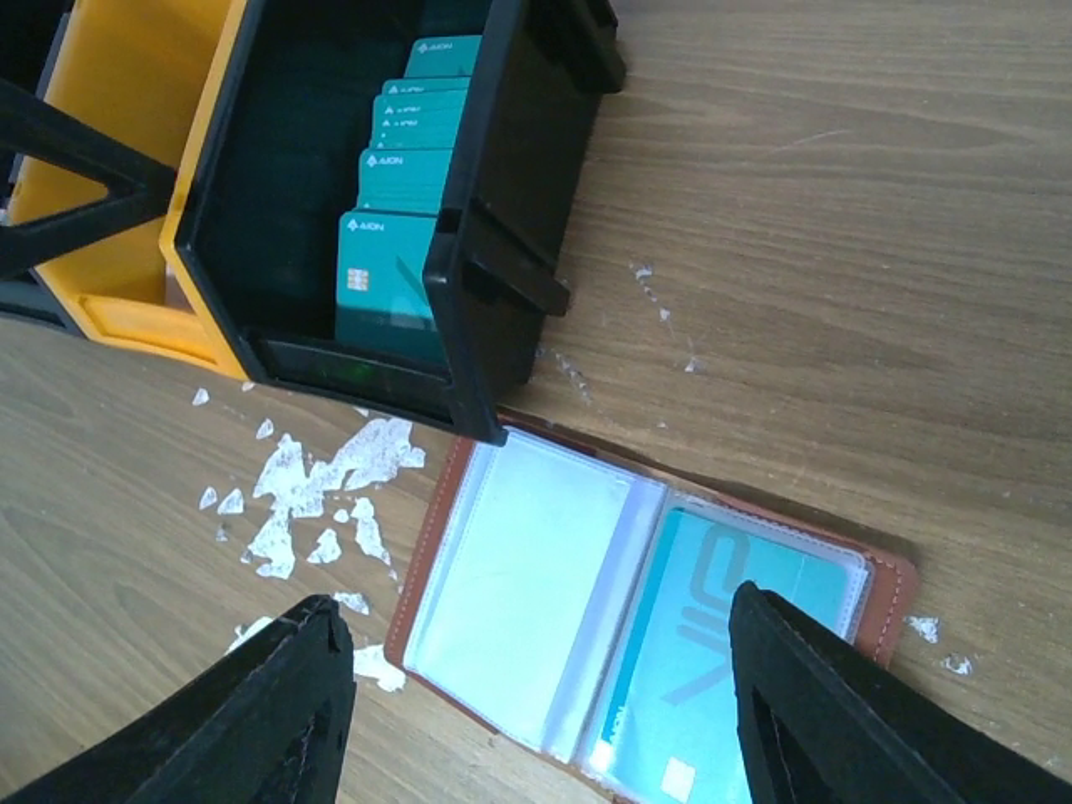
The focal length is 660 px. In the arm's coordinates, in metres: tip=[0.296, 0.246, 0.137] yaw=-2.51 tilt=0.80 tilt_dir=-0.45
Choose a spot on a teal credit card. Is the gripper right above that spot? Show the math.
Teal credit card: at (664, 746)
Spot straight below the gripper: (709, 592)
Offset right in the image ≈ -0.017 m
Offset up in the image ≈ -0.046 m
Image right, in the arm's axes = (cos(yaw), sin(yaw)) = (cos(-2.51), sin(-2.51)) = (-0.807, -0.590)
Image up, in the arm's axes = (-sin(yaw), cos(yaw)) = (0.590, -0.807)
Move = offset right * image right + offset up * image up = -0.017 * (-0.807, -0.590) + (-0.046) * (0.590, -0.807) = (-0.013, 0.047) m
New position = tip + move = (0.296, 0.246) + (-0.013, 0.047) = (0.283, 0.293) m
Distance to move = sqrt((-0.013)^2 + 0.047^2) = 0.049 m
Lined up (within 0.02 m)? 0.049 >= 0.02, so no
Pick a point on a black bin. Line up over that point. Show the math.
Black bin: at (273, 188)
Spot straight below the gripper: (709, 592)
Offset right in the image ≈ -0.146 m
Offset up in the image ≈ 0.149 m
Image right, in the arm's axes = (cos(yaw), sin(yaw)) = (cos(-2.51), sin(-2.51)) = (-0.807, -0.590)
Image up, in the arm's axes = (-sin(yaw), cos(yaw)) = (0.590, -0.807)
Move = offset right * image right + offset up * image up = -0.146 * (-0.807, -0.590) + 0.149 * (0.590, -0.807) = (0.206, -0.034) m
New position = tip + move = (0.296, 0.246) + (0.206, -0.034) = (0.502, 0.212) m
Distance to move = sqrt(0.206^2 + (-0.034)^2) = 0.209 m
Lined up to begin with (within 0.02 m)? 0.209 >= 0.02, so no
